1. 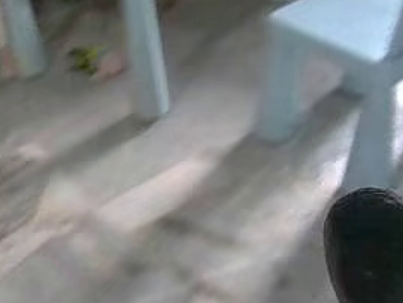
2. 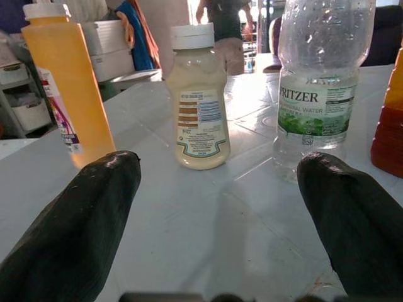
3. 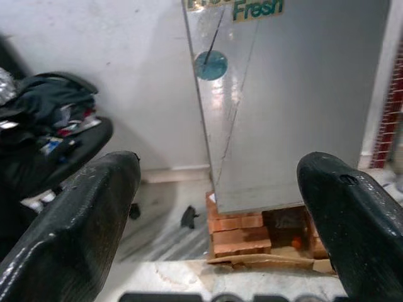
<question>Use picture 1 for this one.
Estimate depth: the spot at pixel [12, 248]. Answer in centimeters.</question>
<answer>115.6 cm</answer>
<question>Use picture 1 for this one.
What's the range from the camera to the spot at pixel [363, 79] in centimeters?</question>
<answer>108.9 cm</answer>
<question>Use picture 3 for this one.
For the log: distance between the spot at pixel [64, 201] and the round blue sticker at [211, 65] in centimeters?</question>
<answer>58.0 cm</answer>
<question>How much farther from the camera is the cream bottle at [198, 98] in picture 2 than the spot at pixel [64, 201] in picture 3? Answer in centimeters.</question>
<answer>17.3 cm</answer>
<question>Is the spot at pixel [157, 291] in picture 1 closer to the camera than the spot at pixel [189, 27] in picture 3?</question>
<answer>no</answer>
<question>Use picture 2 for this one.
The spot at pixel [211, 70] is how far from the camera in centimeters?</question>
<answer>23.4 cm</answer>
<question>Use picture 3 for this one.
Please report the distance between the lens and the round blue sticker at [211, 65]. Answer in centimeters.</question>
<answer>60.1 cm</answer>
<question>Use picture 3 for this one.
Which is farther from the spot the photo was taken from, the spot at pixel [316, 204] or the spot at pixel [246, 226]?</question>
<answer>the spot at pixel [246, 226]</answer>
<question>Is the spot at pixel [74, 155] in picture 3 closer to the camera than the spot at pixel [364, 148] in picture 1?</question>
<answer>yes</answer>
